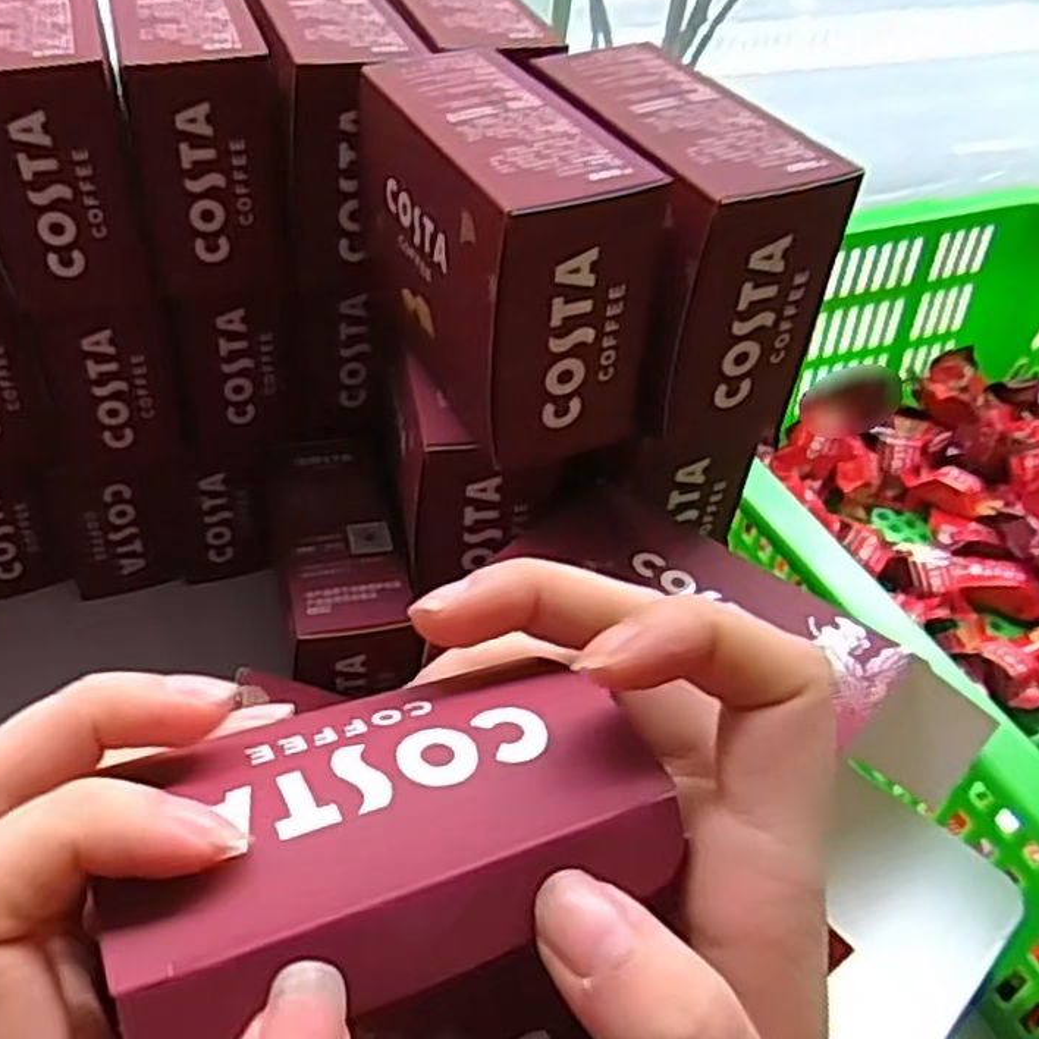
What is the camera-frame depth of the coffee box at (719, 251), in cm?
33.7
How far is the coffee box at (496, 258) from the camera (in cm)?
32.2
